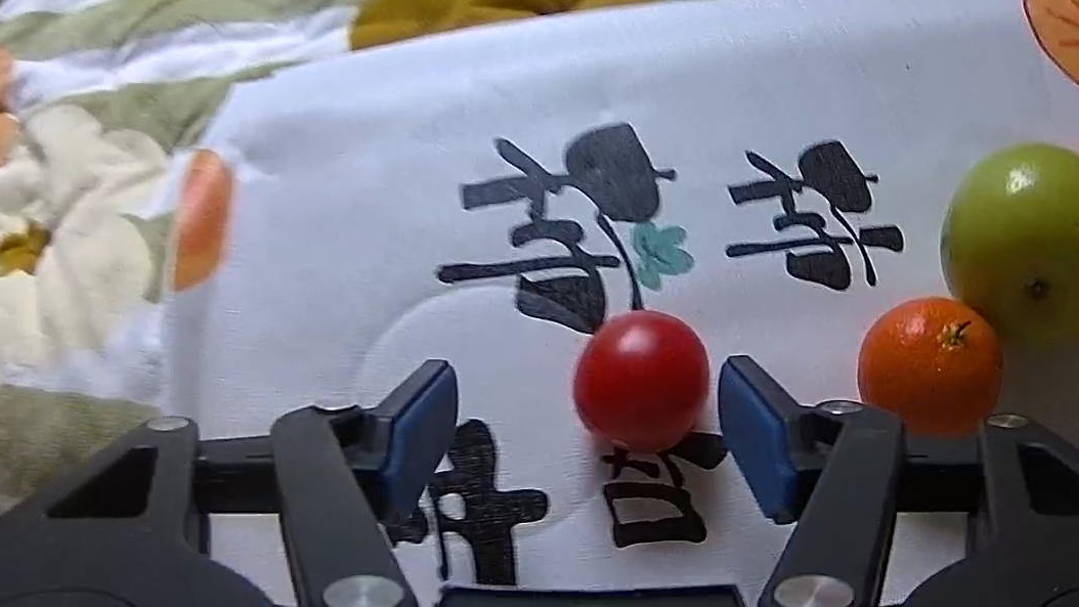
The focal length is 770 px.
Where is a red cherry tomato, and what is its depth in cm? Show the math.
Position in the image: (644, 369)
Edge pixels: (619, 443), (666, 314)
Size in pixels = sqrt((666 - 619)^2 + (443 - 314)^2) = 137 px
Real size ≈ 3.1 cm
Depth = focal length * real size / size in pixels = 770 * 3.1 / 137 = 17.4 cm
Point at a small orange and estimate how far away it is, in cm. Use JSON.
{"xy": [929, 363], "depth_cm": 15.7}
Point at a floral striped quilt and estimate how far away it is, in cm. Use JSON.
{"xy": [18, 22], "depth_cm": 60.8}
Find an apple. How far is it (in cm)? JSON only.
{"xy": [1031, 249], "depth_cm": 15.8}
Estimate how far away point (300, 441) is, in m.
0.09
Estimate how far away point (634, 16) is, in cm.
26.9
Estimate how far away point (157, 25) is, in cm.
59.1
